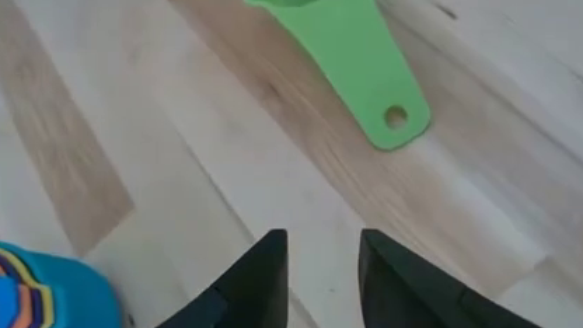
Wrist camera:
How far away does the spot at (492, 288) sit from the point where this was shot?
=> 17.3 centimeters
How far would I have to move to get from the spot at (425, 240) to the spot at (254, 66) in a straight line?
=> 12.5 centimeters
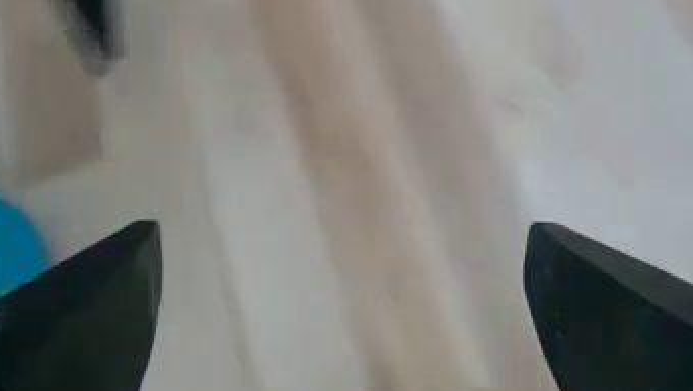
How far away does the spot at (23, 306) sit from the point where this was shot?
=> 7.1 centimeters
How far would I have to move to get from the spot at (361, 7) to the spot at (23, 306) in a straight line?
=> 26.2 centimeters
